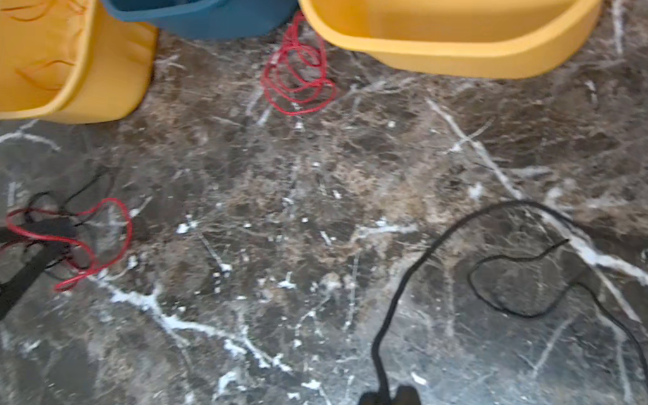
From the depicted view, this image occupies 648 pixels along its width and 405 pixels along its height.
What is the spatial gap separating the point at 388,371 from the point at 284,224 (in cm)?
11.4

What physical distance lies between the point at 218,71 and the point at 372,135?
0.16 metres

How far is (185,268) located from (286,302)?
101 millimetres

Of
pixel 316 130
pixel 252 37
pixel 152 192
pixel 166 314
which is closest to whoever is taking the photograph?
pixel 316 130

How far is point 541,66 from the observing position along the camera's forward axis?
195mm

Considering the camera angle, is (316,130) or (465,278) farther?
(316,130)

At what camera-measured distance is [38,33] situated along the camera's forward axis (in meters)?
0.46

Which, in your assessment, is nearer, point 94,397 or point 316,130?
point 316,130

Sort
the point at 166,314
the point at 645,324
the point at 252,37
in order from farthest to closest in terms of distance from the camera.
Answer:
1. the point at 166,314
2. the point at 252,37
3. the point at 645,324

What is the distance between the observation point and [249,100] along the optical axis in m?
0.34

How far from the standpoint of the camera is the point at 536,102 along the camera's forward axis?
8.47 inches

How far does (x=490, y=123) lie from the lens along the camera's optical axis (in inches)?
9.00

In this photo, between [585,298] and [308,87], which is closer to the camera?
[585,298]

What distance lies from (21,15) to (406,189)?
0.43m

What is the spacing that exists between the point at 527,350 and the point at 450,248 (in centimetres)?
6.3

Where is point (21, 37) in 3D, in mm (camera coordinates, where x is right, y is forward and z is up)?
(-288, 454, 152)

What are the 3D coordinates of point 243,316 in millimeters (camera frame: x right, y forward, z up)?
(-54, 319, -74)

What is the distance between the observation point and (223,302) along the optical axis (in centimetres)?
33.1

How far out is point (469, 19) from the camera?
0.24 metres

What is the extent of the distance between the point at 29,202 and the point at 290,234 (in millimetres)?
344

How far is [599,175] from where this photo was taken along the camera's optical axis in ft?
0.64

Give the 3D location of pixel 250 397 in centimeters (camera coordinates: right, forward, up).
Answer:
(-4.6, 30.9, -12.2)

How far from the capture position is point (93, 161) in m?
0.44
